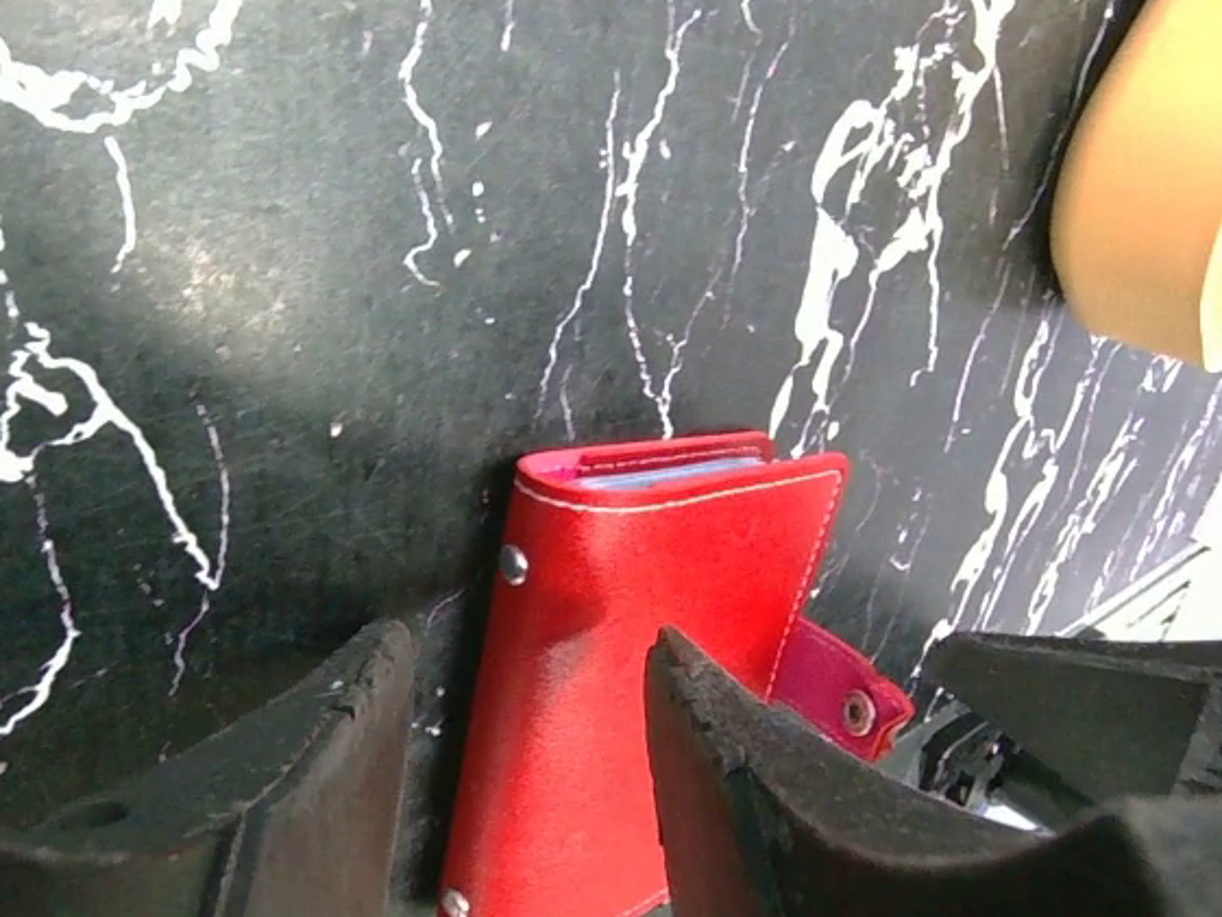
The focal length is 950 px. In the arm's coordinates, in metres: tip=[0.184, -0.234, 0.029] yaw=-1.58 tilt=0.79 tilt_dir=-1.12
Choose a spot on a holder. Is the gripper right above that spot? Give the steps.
Holder: pixel (613, 691)
Where the gripper would land: (493, 616)
Offset right in the image ≈ 0.018 m
Offset up in the image ≈ -0.019 m
Image right, in the arm's axes = (cos(yaw), sin(yaw)) = (cos(-1.58), sin(-1.58)) = (-0.009, -1.000)
Image up, in the arm's axes = (-sin(yaw), cos(yaw)) = (1.000, -0.009)
Move = offset right · image right + offset up · image up = 0.018 · (-0.009, -1.000) + (-0.019) · (1.000, -0.009) = (-0.019, -0.018) m
Target = tip + move = (0.184, -0.234) + (-0.019, -0.018) = (0.165, -0.252) m
Length of the move = √((-0.019)² + (-0.018)²) = 0.026 m
Lined up (within 0.02 m)? 0.026 ≥ 0.02, so no
